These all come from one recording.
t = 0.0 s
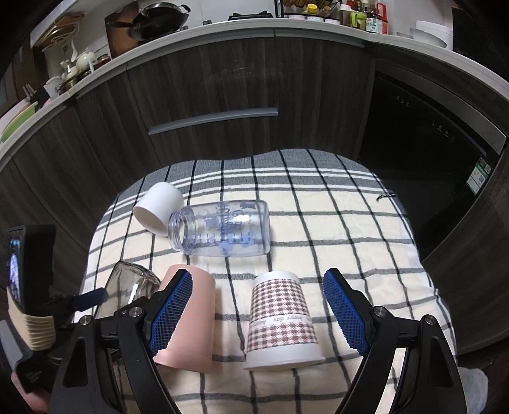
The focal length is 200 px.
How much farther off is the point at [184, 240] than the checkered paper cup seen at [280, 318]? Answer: 7.4 cm
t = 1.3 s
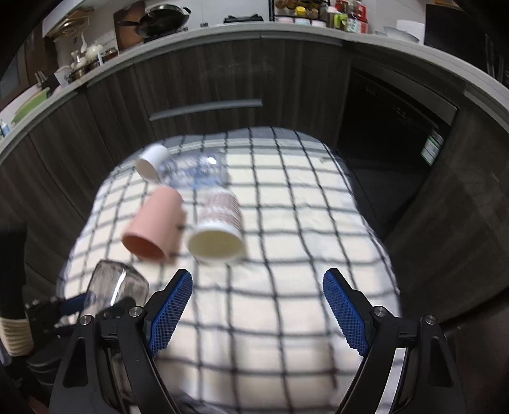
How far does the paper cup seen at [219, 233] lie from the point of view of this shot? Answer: 22.2 cm
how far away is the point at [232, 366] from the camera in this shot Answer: 17.9 cm
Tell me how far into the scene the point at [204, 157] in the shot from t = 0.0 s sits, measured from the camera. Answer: 89.4 cm
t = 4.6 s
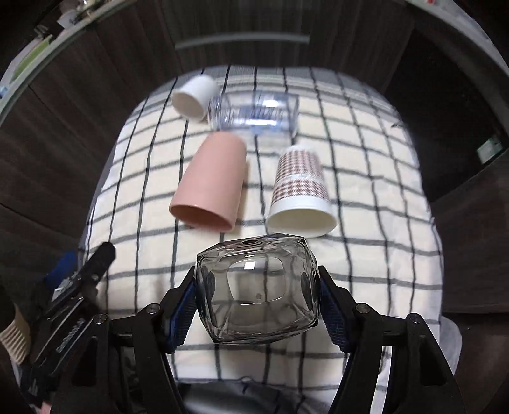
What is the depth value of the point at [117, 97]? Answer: 71.6 cm
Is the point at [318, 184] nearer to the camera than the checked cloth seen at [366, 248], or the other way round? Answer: the point at [318, 184]
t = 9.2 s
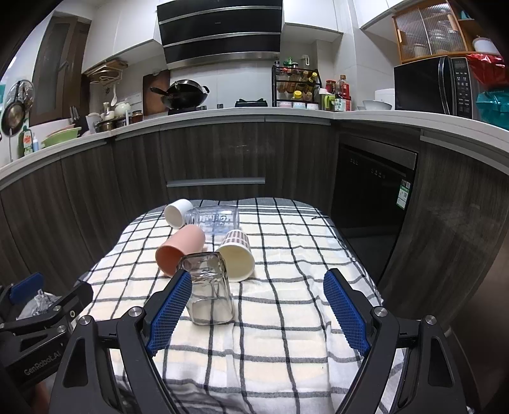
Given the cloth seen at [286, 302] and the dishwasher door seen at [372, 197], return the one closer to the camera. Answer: the cloth
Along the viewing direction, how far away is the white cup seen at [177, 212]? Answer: 47.6 cm
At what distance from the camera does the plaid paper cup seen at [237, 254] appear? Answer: 31.6 cm
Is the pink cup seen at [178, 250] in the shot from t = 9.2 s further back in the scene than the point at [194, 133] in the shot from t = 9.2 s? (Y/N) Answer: N
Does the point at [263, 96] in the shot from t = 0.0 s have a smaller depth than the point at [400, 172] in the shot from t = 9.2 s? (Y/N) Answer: N
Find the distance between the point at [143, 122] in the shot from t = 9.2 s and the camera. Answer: 88.3 cm
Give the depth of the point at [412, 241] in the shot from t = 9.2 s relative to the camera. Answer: 43.3 cm
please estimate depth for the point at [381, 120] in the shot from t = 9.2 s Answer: 50.0 cm
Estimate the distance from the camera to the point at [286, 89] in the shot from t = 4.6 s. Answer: 32.0 cm
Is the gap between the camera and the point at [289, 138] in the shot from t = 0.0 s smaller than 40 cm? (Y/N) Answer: N
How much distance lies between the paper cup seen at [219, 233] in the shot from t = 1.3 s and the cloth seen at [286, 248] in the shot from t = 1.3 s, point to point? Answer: 10.4 cm
